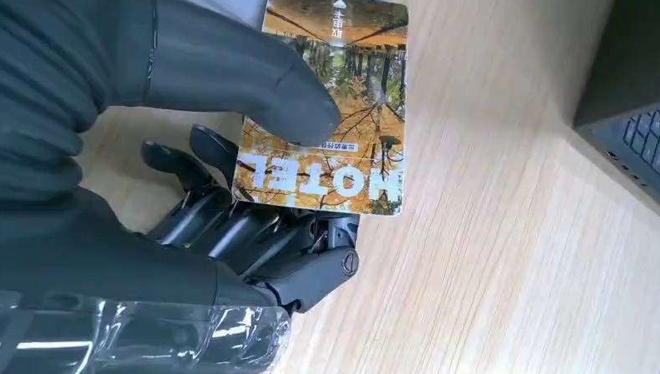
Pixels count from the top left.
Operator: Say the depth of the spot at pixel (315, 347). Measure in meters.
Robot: 0.172 m
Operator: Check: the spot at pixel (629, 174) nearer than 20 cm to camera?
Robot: No
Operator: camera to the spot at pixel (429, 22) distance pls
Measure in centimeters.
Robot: 19.4 cm
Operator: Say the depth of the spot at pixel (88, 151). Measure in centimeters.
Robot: 12.8 cm
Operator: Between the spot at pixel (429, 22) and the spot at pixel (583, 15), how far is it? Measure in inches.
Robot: 6.0 in
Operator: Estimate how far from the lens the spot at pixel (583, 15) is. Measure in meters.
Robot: 0.261 m
